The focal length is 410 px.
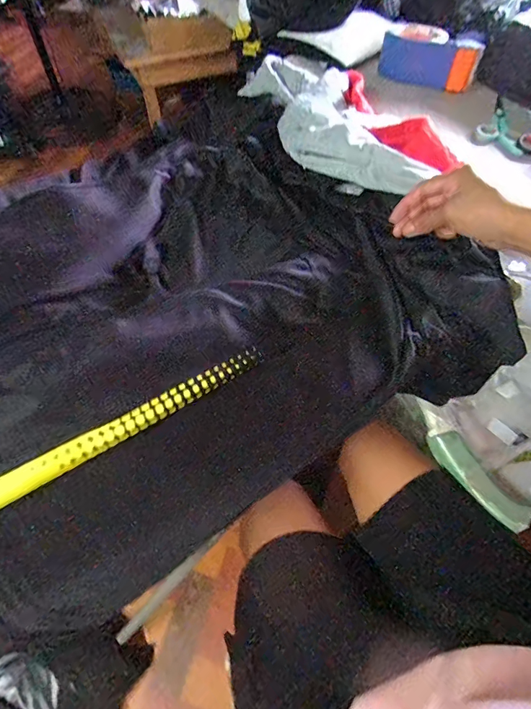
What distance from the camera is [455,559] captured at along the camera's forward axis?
0.507 meters

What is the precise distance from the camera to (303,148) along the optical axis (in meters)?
0.519

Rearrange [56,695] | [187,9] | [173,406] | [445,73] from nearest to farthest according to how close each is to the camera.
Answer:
[173,406] → [445,73] → [56,695] → [187,9]

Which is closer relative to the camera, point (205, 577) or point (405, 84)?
point (405, 84)

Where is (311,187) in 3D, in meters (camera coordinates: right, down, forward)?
(0.057, -0.209, 0.510)

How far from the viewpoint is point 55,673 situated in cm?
73.6

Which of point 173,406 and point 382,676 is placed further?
point 382,676

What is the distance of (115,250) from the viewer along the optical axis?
46.0 centimetres

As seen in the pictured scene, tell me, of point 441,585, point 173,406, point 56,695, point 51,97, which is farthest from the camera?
point 51,97

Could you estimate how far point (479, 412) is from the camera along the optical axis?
66.3 centimetres

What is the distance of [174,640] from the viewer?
86.5 cm

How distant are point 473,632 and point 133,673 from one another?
2.250 feet

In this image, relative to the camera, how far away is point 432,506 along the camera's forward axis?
0.532 m

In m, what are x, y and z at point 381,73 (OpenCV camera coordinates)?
(0.195, -0.472, 0.684)

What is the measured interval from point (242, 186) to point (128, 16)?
1.795 m

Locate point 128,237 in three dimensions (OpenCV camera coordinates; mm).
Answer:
(-158, -134, 470)

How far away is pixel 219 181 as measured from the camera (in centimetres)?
51.1

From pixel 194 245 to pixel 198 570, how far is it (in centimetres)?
76.3

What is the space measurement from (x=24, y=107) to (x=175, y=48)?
982 mm

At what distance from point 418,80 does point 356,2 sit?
0.171 metres

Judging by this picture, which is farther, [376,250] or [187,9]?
[187,9]

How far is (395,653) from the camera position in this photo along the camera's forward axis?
463mm

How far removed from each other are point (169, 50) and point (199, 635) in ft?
6.409
